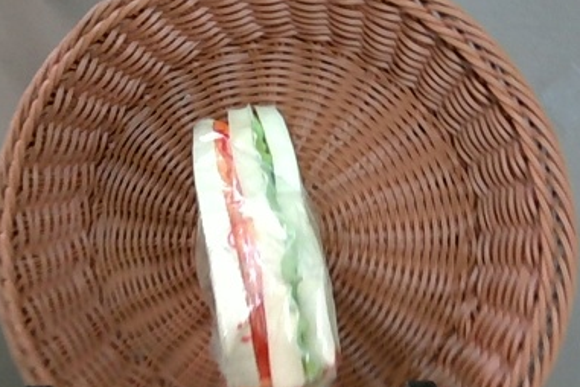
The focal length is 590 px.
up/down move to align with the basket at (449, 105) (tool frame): Up 0.06 metres.
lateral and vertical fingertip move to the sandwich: Right 0.01 metres, then up 0.00 metres.
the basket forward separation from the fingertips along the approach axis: 0.16 metres.
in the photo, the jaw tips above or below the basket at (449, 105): Below.
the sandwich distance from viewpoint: 0.25 metres.
